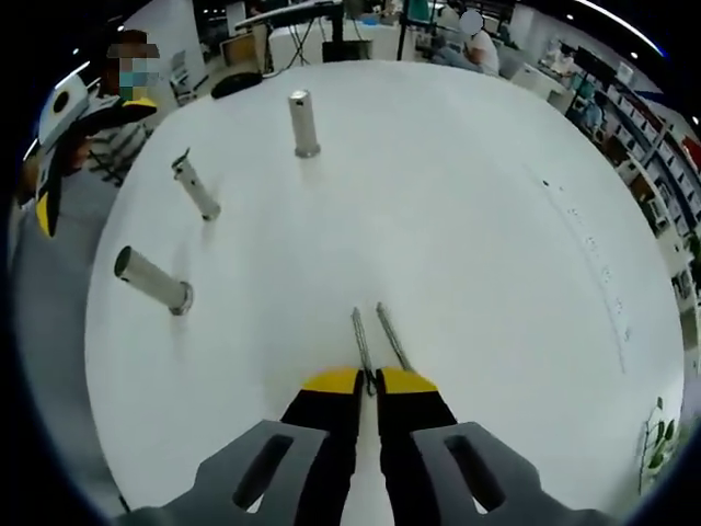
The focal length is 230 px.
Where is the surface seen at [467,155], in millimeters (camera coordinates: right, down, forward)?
(116, -124, 216)

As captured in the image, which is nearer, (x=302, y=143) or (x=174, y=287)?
(x=174, y=287)

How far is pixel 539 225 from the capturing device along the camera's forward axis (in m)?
0.178

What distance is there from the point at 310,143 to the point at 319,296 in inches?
5.55

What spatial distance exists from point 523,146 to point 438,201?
0.226 meters

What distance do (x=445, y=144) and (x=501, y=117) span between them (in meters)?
0.205

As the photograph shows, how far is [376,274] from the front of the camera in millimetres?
149

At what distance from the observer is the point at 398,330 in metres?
0.133

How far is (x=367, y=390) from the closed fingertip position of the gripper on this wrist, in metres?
0.011

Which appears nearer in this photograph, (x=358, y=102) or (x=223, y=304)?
(x=223, y=304)

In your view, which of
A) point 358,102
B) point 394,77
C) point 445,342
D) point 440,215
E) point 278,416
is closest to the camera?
point 278,416

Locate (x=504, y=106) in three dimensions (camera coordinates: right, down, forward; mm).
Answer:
(294, -330, 324)

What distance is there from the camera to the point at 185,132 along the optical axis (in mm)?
247

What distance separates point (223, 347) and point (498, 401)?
180 mm

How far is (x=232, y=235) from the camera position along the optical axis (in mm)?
159

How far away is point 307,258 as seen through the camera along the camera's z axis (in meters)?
0.152

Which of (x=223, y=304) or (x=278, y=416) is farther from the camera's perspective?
(x=223, y=304)

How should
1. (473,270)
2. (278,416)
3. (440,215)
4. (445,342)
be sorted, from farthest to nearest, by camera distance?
(440,215) → (473,270) → (445,342) → (278,416)

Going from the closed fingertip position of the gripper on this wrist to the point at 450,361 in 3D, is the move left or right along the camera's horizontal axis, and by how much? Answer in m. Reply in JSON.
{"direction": "right", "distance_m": 0.050}

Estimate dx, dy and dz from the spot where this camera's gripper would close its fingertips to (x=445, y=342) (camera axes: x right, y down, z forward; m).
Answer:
(0.047, -0.016, 0.005)

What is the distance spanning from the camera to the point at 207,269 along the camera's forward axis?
0.145 meters

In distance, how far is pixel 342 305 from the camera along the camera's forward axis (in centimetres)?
13.9

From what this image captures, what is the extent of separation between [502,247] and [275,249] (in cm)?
17.4

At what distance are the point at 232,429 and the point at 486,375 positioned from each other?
0.533ft

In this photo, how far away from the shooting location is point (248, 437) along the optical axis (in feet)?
0.154

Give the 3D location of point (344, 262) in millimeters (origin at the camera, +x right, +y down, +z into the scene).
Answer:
(-11, -3, 152)

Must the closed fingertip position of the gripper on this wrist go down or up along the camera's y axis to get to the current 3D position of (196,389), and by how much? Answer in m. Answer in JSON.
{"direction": "down", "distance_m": 0.018}
